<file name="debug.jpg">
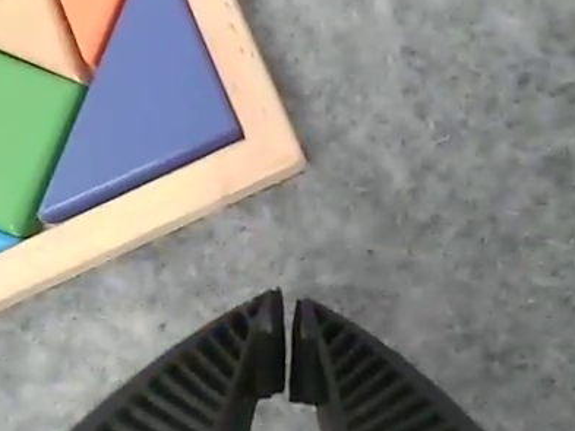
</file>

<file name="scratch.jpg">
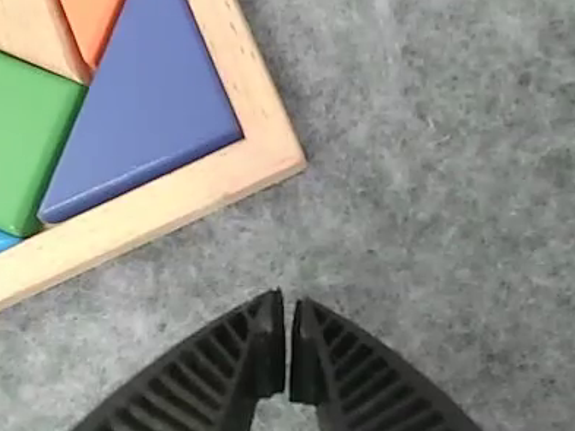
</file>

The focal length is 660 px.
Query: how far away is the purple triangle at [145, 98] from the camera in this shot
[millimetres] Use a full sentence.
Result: The camera is separated from the purple triangle at [145, 98] by 140mm.
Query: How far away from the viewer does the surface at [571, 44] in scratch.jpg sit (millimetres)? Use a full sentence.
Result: The range from the camera to the surface at [571, 44] in scratch.jpg is 132mm.
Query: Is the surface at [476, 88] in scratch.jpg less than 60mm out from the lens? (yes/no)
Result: no
